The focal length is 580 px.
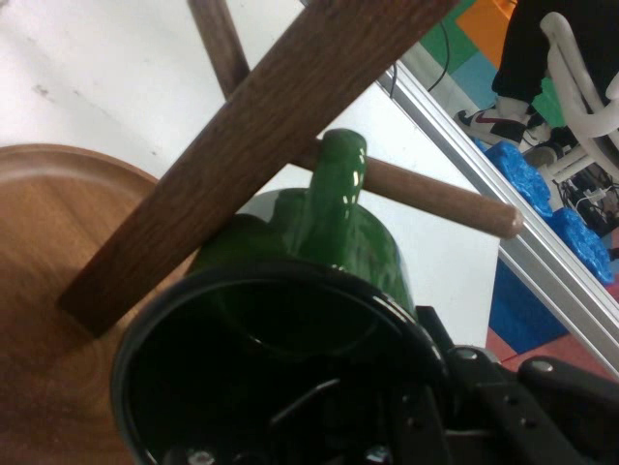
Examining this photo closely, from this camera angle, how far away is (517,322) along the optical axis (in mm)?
948

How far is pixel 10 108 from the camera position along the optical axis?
0.931ft

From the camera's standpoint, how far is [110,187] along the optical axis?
0.896 ft

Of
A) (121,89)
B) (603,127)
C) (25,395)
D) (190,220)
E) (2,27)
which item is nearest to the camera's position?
(190,220)

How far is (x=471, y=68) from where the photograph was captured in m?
2.587

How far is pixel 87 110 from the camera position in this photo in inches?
12.37

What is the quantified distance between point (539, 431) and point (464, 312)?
14.50 inches

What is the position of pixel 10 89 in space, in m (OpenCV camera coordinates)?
(-0.147, -0.070, 0.289)

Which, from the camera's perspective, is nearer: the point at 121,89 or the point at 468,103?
the point at 121,89

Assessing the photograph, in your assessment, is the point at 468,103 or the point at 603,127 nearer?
the point at 603,127

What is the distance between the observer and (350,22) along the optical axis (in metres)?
0.132

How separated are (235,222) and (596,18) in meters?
1.614

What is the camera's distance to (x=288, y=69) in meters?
0.143

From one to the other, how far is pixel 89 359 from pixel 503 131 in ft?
5.617

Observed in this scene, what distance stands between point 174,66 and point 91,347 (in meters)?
0.214

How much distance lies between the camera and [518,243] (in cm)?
80.3

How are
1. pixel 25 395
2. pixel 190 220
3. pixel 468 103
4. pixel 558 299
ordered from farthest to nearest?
pixel 468 103, pixel 558 299, pixel 25 395, pixel 190 220

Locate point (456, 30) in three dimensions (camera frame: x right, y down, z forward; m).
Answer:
(0.630, -0.864, 2.529)

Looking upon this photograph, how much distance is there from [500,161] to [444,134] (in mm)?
157

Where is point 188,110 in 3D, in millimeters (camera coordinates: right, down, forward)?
(-76, -76, 367)

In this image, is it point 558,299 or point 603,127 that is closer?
point 558,299

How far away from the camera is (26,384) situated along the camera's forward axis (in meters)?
0.209

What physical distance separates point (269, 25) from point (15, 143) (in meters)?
0.271
